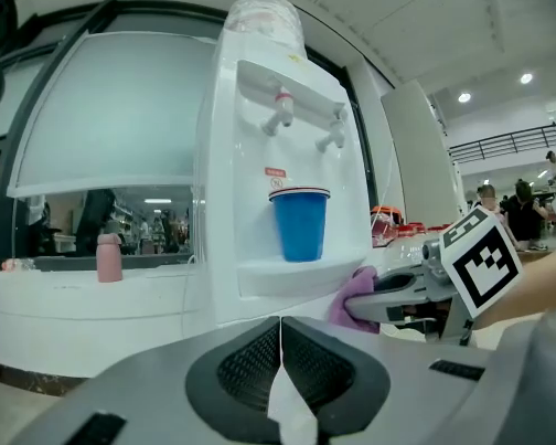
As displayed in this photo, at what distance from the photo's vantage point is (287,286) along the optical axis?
0.175 m

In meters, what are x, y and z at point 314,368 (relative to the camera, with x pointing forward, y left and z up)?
(0.064, -0.019, -0.072)

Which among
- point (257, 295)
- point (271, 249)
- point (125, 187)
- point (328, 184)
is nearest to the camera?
point (257, 295)

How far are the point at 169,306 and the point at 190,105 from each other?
40.11 inches

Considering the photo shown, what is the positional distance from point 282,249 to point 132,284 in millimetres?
445

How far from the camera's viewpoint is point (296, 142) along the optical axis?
0.869 feet

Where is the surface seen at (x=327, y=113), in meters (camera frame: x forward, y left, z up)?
(0.302, -0.098, 0.223)

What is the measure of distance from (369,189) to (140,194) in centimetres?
172.6

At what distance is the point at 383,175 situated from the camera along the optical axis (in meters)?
1.358

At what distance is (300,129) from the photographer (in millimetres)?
275

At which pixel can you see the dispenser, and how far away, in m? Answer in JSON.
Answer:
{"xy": [277, 177], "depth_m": 0.235}

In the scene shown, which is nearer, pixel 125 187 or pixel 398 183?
pixel 125 187

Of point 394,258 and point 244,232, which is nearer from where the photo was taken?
point 244,232

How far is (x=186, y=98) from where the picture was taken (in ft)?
2.581

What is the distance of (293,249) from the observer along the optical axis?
179 millimetres

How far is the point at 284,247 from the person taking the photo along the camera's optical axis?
18.7 centimetres

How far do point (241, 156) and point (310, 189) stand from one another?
0.347 feet

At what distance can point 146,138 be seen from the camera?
670mm
